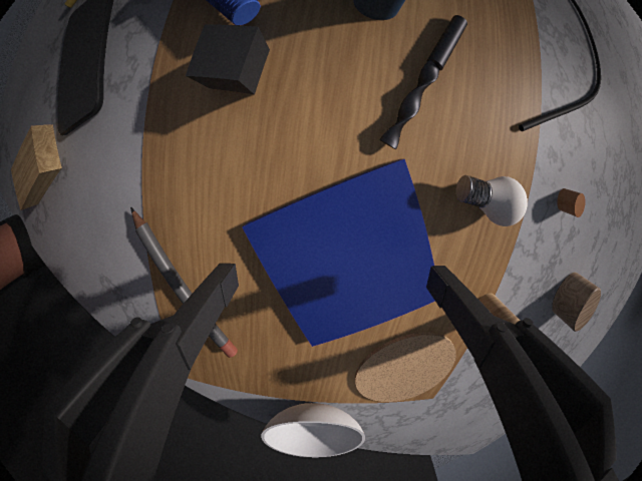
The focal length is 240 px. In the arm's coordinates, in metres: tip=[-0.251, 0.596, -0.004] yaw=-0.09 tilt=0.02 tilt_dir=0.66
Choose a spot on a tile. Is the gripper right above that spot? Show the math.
Tile: at (348, 254)
Spot straight below the gripper: (331, 255)
Gap right in the image ≈ 0.010 m
Gap up in the image ≈ 0.001 m
Image right, in the arm's axes = (cos(yaw), sin(yaw)) = (cos(-0.09), sin(-0.09)) = (0.996, -0.090)
Image up, in the arm's axes = (-sin(yaw), cos(yaw)) = (0.090, 0.996)
Move = gap right × image right + gap up × image up = 0.010 × (0.996, -0.090) + 0.001 × (0.090, 0.996) = (0.010, 0.000) m
Target = tip + move = (-0.251, 0.596) + (0.010, 0.000) = (-0.241, 0.596) m
Length of the move = √(0.010² + 0.000²) = 0.010 m
Lined up (within 0.02 m)? 0.010 < 0.02, so yes
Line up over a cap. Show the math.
Cap: at (571, 202)
Spot straight below the gripper: (331, 255)
Gap right in the image ≈ 0.203 m
Gap up in the image ≈ 0.048 m
Image right, in the arm's axes = (cos(yaw), sin(yaw)) = (cos(-0.09), sin(-0.09)) = (0.996, -0.090)
Image up, in the arm's axes = (-sin(yaw), cos(yaw)) = (0.090, 0.996)
Move = gap right × image right + gap up × image up = 0.203 × (0.996, -0.090) + 0.048 × (0.090, 0.996) = (0.207, 0.030) m
Target = tip + move = (-0.251, 0.596) + (0.207, 0.030) = (-0.044, 0.626) m
Length of the move = √(0.207² + 0.030²) = 0.209 m
Lined up before the move (within 0.02 m)? 0.209 ≥ 0.02, so no
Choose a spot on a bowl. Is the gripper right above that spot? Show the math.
Bowl: at (313, 433)
Spot straight below the gripper: (331, 255)
Gap right in the image ≈ -0.013 m
Gap up in the image ≈ -0.232 m
Image right, in the arm's axes = (cos(yaw), sin(yaw)) = (cos(-0.09), sin(-0.09)) = (0.996, -0.090)
Image up, in the arm's axes = (-sin(yaw), cos(yaw)) = (0.090, 0.996)
Move = gap right × image right + gap up × image up = -0.013 × (0.996, -0.090) + (-0.232) × (0.090, 0.996) = (-0.034, -0.230) m
Target = tip + move = (-0.251, 0.596) + (-0.034, -0.230) = (-0.285, 0.366) m
Length of the move = √((-0.034)² + (-0.230)²) = 0.232 m
Lined up (within 0.02 m)? 0.232 ≥ 0.02, so no
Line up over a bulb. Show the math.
Bulb: at (495, 197)
Spot straight below the gripper: (331, 255)
Gap right in the image ≈ 0.095 m
Gap up in the image ≈ 0.044 m
Image right, in the arm's axes = (cos(yaw), sin(yaw)) = (cos(-0.09), sin(-0.09)) = (0.996, -0.090)
Image up, in the arm's axes = (-sin(yaw), cos(yaw)) = (0.090, 0.996)
Move = gap right × image right + gap up × image up = 0.095 × (0.996, -0.090) + 0.044 × (0.090, 0.996) = (0.099, 0.035) m
Target = tip + move = (-0.251, 0.596) + (0.099, 0.035) = (-0.152, 0.631) m
Length of the move = √(0.099² + 0.035²) = 0.105 m
Lined up before the move (within 0.02 m)? 0.105 ≥ 0.02, so no
